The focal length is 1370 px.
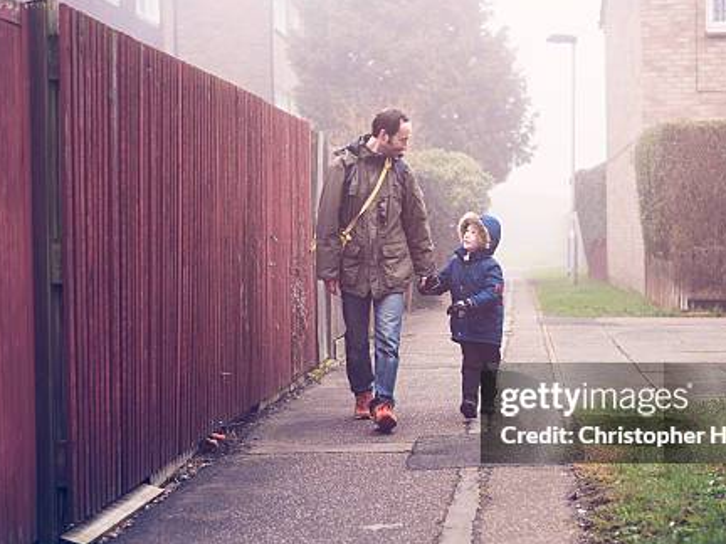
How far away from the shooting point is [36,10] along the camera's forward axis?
520 cm

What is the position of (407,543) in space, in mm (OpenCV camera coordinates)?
(175, 1067, 5357)

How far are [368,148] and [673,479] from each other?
10.2 feet

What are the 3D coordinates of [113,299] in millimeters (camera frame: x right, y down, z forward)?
(-1064, 119, 5855)

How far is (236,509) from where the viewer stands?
20.0ft

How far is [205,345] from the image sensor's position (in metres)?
7.44

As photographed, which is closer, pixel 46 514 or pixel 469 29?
pixel 46 514

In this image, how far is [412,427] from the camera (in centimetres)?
834

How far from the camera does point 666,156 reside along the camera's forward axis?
18774 millimetres

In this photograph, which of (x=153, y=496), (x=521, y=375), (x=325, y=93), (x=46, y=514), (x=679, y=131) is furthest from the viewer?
(x=325, y=93)

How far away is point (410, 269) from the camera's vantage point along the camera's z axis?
8435mm

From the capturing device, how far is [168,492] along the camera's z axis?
653 centimetres

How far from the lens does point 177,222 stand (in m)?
6.86

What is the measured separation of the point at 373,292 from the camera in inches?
327

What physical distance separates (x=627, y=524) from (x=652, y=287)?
1578 cm

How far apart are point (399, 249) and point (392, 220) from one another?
18 cm

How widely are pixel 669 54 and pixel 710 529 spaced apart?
1742 centimetres

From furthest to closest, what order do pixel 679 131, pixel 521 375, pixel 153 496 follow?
pixel 679 131 → pixel 521 375 → pixel 153 496

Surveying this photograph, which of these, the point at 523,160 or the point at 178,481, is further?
the point at 523,160

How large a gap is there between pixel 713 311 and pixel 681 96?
4.46m

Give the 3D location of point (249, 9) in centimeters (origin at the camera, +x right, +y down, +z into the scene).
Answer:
(-327, -759, 3972)

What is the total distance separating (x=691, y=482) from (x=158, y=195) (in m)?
2.80

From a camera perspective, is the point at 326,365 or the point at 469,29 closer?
the point at 326,365
